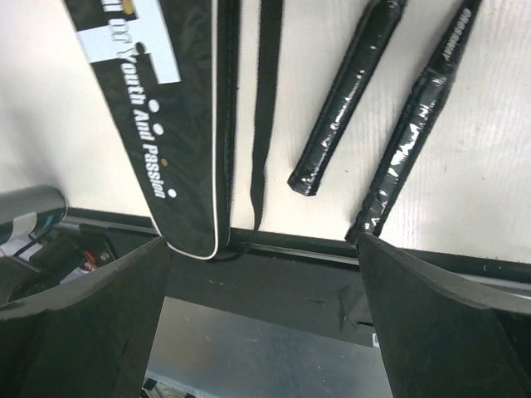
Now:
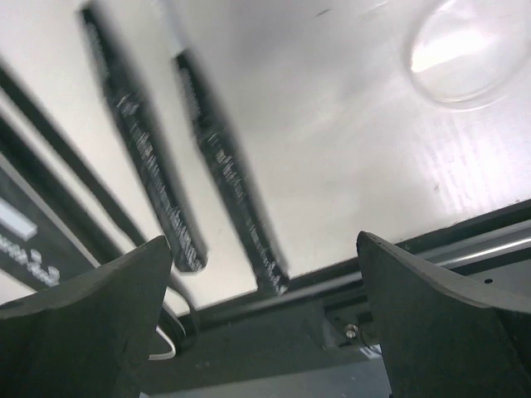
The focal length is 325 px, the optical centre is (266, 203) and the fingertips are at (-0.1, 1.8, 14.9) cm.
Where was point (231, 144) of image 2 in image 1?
[441, 99]
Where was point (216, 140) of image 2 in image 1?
[439, 88]
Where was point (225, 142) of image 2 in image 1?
[442, 95]
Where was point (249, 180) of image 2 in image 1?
[424, 139]
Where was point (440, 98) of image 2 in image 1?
out of view
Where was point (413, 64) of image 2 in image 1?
out of view
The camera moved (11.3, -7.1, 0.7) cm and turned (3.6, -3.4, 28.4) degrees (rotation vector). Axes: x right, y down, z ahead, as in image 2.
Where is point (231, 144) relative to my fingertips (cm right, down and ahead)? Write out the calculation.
Match in image 1: (441, 99)
Lens distortion: small
With the camera's turn undone = (441, 99) rotated by (-3.6, 3.4, -28.4) degrees = (394, 43)
Disparity in x = 394 - 231 = 163 px
Pixels from centre = 394 - 266 = 128 px
Depth = (focal length * move right - pixels from centre * move ahead) / disparity = (325 * 11.3 - 128 * 0.7) / 163 = (3672.5 - 89.6) / 163 = 3582.9 / 163 = 22.0 cm
Right of the camera = (x - centre x) * depth / focal length = (231 - 266) * 22.0 / 325 = -2.4 cm
Down from the camera = (y - centre y) * depth / focal length = (144 - 203) * 22.0 / 325 = -4.0 cm
Offset = (right, down, depth) - fingertips = (-2.4, -4.0, 22.0) - (-0.1, 1.8, 14.9) = (-2.3, -5.8, 7.1) cm
Between the fingers? no
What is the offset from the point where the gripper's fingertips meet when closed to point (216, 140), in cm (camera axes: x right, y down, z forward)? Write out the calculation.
Match in image 1: (439, 88)
Lens distortion: small
With the camera's turn undone = (439, 88) rotated by (-3.6, 3.4, -28.4) degrees = (387, 35)
Disparity in x = 387 - 216 = 171 px
Pixels from centre = 387 - 266 = 121 px
Depth = (focal length * move right - pixels from centre * move ahead) / disparity = (325 * 11.3 - 121 * 0.7) / 171 = (3672.5 - 84.7) / 171 = 3587.8 / 171 = 21.0 cm
Right of the camera = (x - centre x) * depth / focal length = (216 - 266) * 21.0 / 325 = -3.2 cm
Down from the camera = (y - centre y) * depth / focal length = (140 - 203) * 21.0 / 325 = -4.1 cm
Offset = (right, down, depth) - fingertips = (-3.2, -4.1, 21.0) - (-0.1, 1.8, 14.9) = (-3.1, -5.9, 6.1) cm
Between the fingers? no
